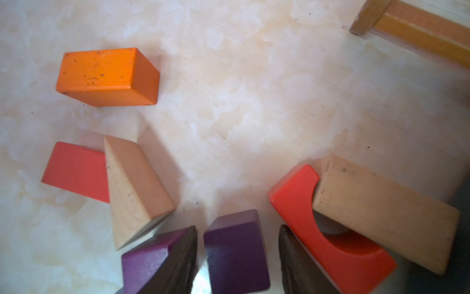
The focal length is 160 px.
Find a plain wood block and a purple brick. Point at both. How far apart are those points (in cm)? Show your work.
Plain wood block: pixel (407, 221), depth ≈ 7.8 cm
Purple brick: pixel (239, 275), depth ≈ 7.9 cm
Offset in the image plane ≈ 8.3 cm
Depth offset = 7.9 − 7.8 = 0.1 cm
Distance = √(offset in the image plane² + depth offset²) = √(8.3² + 0.1²) = 8.3 cm
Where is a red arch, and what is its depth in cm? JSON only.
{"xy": [358, 263], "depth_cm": 7.8}
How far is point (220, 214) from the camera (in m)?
0.12
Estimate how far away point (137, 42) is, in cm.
15.0
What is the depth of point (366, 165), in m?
0.11
